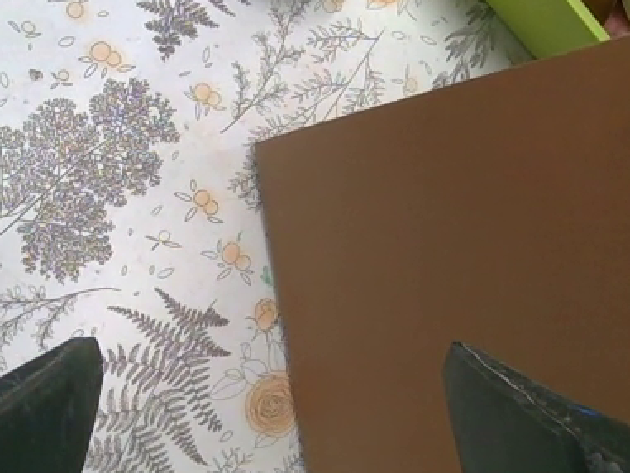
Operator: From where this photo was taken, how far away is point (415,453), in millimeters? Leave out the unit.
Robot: 290
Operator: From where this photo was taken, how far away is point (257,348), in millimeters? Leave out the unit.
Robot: 393
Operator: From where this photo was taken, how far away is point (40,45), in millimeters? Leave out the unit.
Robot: 335
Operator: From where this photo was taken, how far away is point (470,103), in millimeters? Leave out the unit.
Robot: 236
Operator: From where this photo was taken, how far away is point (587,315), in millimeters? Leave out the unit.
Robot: 203
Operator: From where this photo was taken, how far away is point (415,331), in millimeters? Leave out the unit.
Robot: 277
